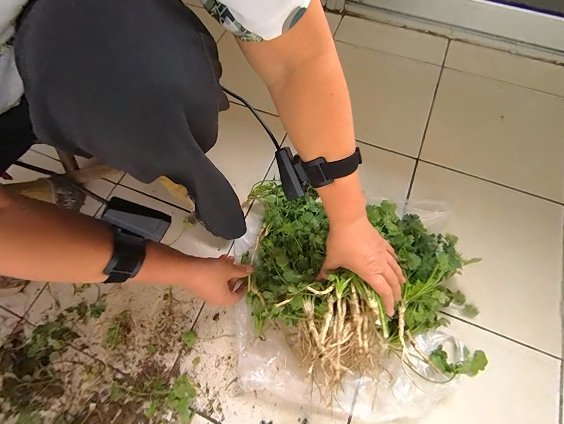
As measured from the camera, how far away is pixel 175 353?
0.46 meters

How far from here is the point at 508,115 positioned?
0.61m

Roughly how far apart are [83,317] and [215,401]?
0.29m

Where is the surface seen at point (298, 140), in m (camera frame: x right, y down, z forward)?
(0.019, -0.082, 0.301)

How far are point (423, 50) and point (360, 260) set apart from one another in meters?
0.74

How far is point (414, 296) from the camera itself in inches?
16.11

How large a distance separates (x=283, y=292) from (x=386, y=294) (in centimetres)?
14.3

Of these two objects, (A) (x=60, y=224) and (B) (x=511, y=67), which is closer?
(A) (x=60, y=224)

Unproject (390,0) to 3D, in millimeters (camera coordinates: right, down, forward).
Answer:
(292, -571, 702)

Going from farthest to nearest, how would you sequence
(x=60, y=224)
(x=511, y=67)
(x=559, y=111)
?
(x=511, y=67), (x=559, y=111), (x=60, y=224)

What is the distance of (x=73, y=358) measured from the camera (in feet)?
1.50

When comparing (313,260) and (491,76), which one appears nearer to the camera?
(313,260)

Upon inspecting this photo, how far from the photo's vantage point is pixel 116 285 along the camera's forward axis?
0.50 meters

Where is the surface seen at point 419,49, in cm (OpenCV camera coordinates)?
(40.2, -47.4, 75.8)

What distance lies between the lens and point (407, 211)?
518 millimetres

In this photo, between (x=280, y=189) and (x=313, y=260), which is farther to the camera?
(x=280, y=189)

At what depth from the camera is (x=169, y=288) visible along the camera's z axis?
0.49m

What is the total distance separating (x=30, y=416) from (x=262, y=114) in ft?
2.35

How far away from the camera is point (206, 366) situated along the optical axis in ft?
1.47

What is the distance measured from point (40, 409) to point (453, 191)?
870mm

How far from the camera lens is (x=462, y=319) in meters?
0.46

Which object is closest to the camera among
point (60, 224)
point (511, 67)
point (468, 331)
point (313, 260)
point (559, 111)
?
point (60, 224)

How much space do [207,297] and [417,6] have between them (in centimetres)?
87.8
